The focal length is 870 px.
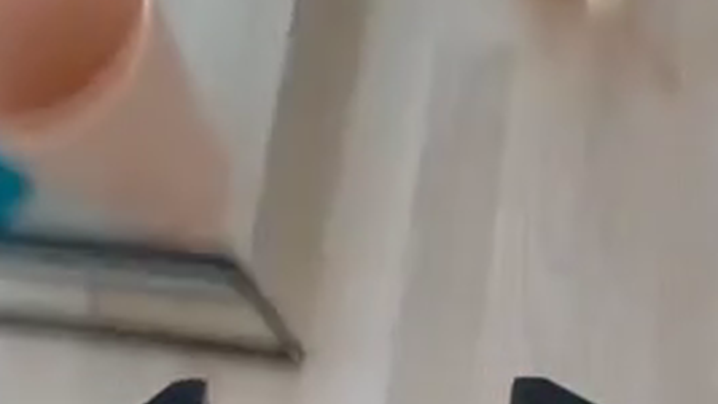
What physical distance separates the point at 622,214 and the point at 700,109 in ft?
0.259

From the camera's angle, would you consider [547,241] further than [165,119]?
Yes

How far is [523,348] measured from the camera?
0.484 m

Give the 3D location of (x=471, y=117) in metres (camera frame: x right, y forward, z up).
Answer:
(0.066, 0.538, 0.050)

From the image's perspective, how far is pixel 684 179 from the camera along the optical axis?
0.510m

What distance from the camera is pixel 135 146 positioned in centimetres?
27.7

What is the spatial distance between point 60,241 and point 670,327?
1.058 ft

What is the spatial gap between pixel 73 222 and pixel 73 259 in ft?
0.120

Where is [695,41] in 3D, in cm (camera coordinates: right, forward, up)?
(19.7, 54.1, 9.3)

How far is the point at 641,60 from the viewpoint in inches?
21.25

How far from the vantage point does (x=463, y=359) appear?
48.5 cm

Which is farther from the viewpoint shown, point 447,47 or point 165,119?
point 447,47

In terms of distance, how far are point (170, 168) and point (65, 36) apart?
59 mm

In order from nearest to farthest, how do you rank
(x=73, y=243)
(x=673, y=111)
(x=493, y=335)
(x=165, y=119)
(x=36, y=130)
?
1. (x=36, y=130)
2. (x=165, y=119)
3. (x=73, y=243)
4. (x=493, y=335)
5. (x=673, y=111)

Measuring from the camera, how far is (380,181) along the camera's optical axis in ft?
1.736

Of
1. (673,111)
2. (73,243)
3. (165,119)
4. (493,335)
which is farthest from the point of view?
(673,111)

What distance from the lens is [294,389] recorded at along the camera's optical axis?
488mm

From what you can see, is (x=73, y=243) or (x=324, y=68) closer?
(x=73, y=243)

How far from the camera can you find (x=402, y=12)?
0.571m

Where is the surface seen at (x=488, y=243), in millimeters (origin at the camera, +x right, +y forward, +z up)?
(73, 508, -25)

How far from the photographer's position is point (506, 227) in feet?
1.675

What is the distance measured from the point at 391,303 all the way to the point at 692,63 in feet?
0.745

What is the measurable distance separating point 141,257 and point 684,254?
0.307 m
